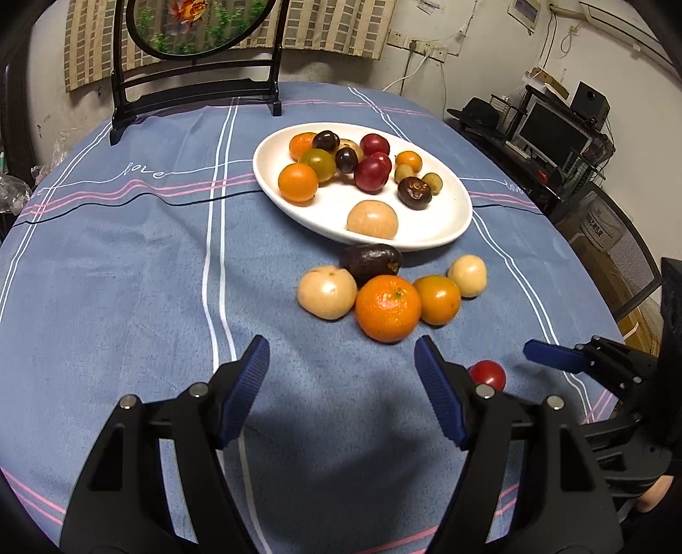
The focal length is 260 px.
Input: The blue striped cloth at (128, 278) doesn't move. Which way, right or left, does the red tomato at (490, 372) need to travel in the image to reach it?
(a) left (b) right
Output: (a) left
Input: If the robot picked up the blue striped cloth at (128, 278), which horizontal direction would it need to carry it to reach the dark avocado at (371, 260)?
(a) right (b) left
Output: (a) right
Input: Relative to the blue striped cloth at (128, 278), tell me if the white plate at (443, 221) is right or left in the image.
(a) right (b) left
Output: (a) right
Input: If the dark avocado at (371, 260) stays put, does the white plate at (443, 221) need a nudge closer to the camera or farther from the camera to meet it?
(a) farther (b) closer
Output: (b) closer
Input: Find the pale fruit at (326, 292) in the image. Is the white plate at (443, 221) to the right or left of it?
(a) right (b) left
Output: (a) right
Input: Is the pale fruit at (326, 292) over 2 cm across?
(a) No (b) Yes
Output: (b) Yes
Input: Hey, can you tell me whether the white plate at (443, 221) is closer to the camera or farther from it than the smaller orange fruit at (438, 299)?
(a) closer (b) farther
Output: (b) farther
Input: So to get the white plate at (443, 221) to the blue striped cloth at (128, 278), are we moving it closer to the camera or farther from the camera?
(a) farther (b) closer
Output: (b) closer
